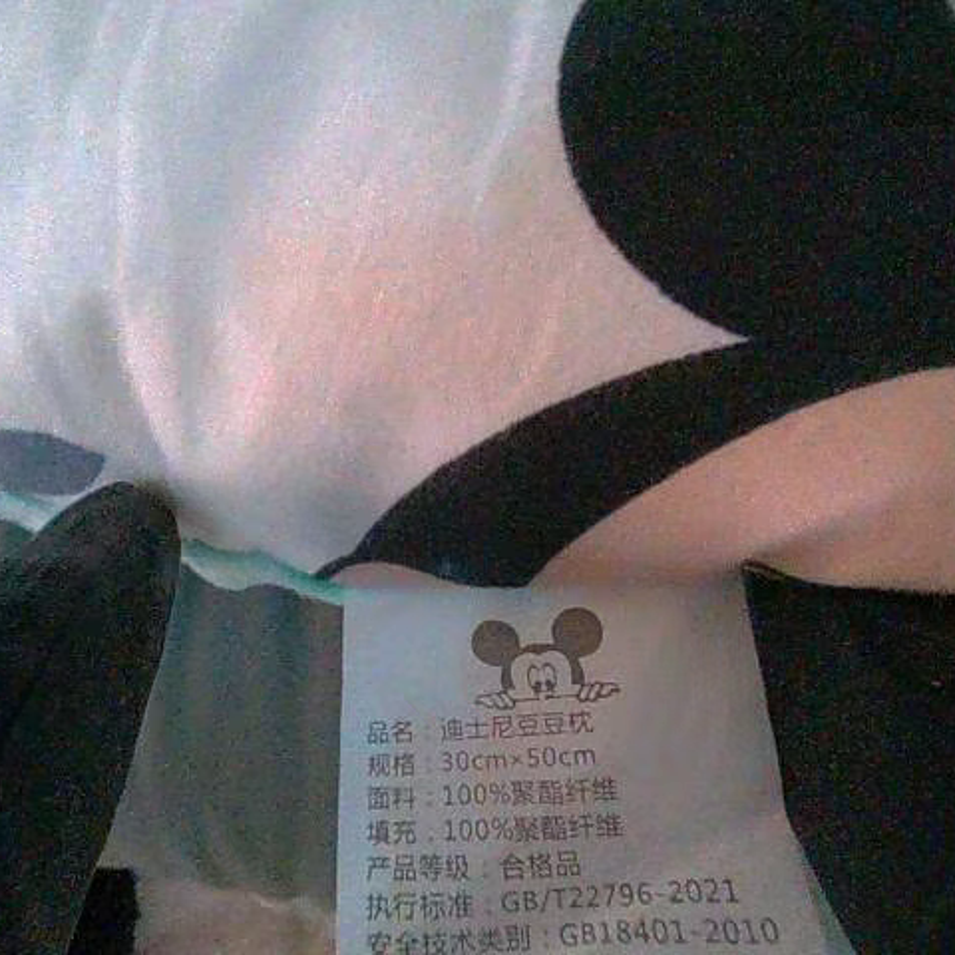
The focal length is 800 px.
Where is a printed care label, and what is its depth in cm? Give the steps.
Location: (550, 778)
Endpoints: (339, 763), (776, 763)
Size in the image = 776 − 339 = 437 px
True size ≈ 5.2 cm
Distance from the camera = focal length × true size ÷ size in the image = 800 × 5.2 ÷ 437 = 9.5 cm
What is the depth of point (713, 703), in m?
0.096
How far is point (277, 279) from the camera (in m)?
0.072
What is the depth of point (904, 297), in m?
0.063
